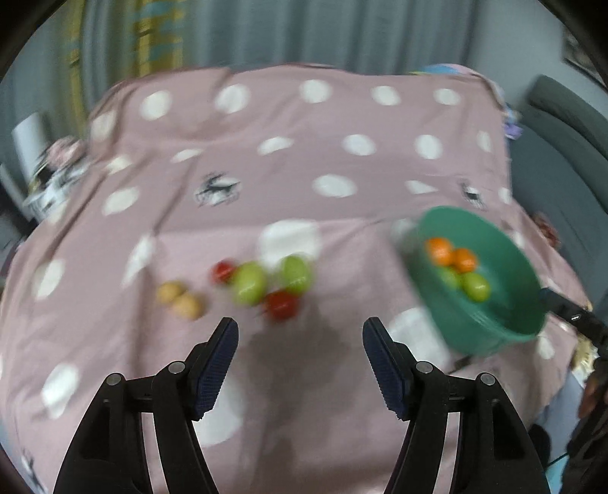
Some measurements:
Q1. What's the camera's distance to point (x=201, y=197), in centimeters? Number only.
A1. 33.5

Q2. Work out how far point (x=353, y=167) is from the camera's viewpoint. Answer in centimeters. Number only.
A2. 45.0

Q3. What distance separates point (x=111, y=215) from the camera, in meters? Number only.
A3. 0.287

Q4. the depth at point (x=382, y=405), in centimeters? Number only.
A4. 17.0

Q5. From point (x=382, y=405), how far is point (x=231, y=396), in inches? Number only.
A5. 5.2

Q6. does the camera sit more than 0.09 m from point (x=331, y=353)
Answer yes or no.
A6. Yes.

